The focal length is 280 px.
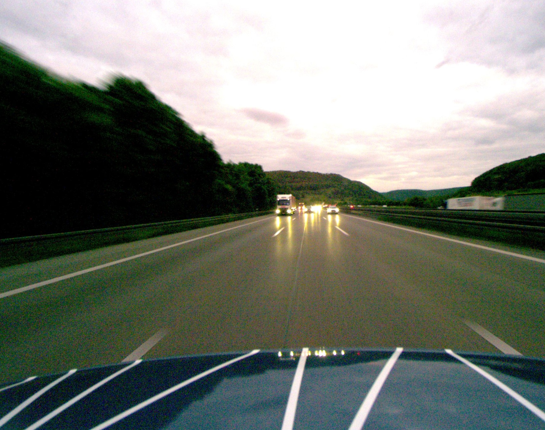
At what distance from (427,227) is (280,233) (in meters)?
9.15

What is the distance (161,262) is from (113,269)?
123 cm

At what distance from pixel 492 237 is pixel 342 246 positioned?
260 inches

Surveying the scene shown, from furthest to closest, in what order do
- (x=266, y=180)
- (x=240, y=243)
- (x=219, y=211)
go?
(x=266, y=180), (x=219, y=211), (x=240, y=243)

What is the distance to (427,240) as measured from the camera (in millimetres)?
11336

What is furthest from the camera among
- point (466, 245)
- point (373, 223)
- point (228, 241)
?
point (373, 223)

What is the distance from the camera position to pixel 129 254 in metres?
11.1

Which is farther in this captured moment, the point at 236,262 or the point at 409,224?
the point at 409,224

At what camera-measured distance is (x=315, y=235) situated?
49.4 feet

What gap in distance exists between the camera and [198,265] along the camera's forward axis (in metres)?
8.51

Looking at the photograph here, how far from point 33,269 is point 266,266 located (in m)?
6.94

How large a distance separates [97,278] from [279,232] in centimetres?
1092

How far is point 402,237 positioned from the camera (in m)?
12.6

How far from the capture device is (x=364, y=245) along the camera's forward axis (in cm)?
1073

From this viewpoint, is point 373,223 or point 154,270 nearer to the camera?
point 154,270

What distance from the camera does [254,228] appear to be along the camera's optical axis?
21883mm

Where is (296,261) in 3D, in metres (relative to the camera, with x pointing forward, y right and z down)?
(8.26, 0.74, 1.39)

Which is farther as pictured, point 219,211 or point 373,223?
point 219,211

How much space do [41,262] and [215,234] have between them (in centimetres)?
901

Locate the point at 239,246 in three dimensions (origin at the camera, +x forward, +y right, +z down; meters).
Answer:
(12.08, -1.33, 1.33)

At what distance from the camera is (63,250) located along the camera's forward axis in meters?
13.9

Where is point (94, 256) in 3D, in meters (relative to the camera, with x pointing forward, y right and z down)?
(11.01, -6.37, 1.51)

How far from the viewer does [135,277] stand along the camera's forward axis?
7.43 metres
